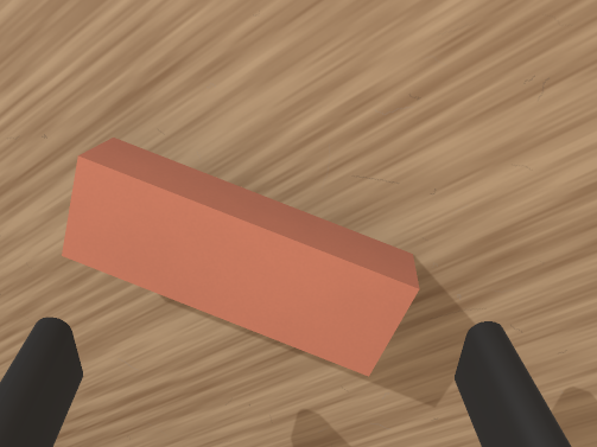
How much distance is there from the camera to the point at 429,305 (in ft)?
0.47

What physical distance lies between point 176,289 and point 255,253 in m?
0.03

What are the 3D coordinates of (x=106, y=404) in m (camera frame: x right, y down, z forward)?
(-0.070, 0.067, 0.177)

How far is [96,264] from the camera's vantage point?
0.426ft

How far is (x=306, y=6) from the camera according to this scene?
0.382 feet

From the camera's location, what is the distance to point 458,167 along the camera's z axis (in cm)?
12.7

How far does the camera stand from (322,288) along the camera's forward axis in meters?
0.12

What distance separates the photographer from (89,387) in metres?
0.17

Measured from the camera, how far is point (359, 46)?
119 millimetres

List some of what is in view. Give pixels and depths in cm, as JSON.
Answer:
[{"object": "block", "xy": [237, 255], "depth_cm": 12.3}]

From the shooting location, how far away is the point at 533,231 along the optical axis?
131mm

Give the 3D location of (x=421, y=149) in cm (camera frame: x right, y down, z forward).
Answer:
(3.1, -1.8, 12.6)
